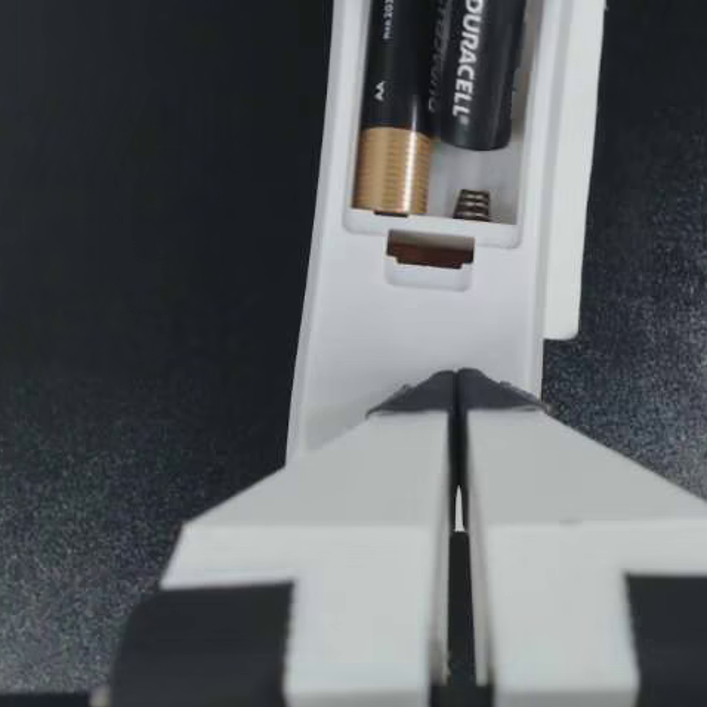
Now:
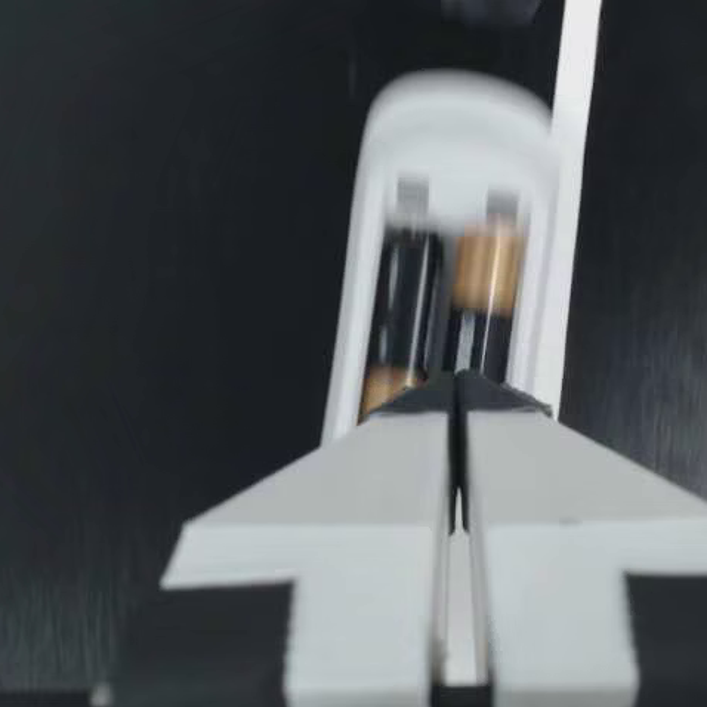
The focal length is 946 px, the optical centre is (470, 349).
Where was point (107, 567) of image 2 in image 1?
[83, 354]
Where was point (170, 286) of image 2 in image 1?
[137, 35]
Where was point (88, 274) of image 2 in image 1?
[41, 23]
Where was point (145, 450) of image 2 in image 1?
[119, 224]
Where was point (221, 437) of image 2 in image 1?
[204, 207]
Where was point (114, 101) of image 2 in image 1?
out of view
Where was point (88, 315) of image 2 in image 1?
[44, 72]
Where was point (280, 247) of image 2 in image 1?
out of view
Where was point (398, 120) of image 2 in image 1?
out of view
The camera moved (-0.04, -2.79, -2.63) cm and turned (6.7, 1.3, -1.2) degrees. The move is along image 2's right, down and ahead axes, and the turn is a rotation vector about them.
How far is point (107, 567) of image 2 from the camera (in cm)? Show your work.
Match in image 1: (83, 354)
Lens distortion: small
Without the rotation = (83, 354) rotated by (-6.7, -1.3, 1.2) degrees = (54, 457)
Shift in y = 457 - 567 = -110 px
Pixels from centre = 457 - 349 = 108 px
Depth = (focal length × move down - pixels from centre × move ahead) / shift = (946 × (-2.79) - 108 × (-2.63)) / (-110) = (-2639.34 - (-284.04)) / (-110) = -2355.3 / (-110) = 21.4 cm
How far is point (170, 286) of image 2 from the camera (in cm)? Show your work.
Match in image 1: (137, 35)
Lens distortion: small
Without the rotation = (137, 35) rotated by (-6.7, -1.3, 1.2) degrees = (129, 145)
Shift in y = 145 - 286 = -141 px
Pixels from centre = 145 - 349 = -204 px
Depth = (focal length × move down - pixels from centre × move ahead) / shift = (946 × (-2.79) - (-204) × (-2.63)) / (-141) = (-2639.34 - 536.52) / (-141) = -3175.86 / (-141) = 22.5 cm
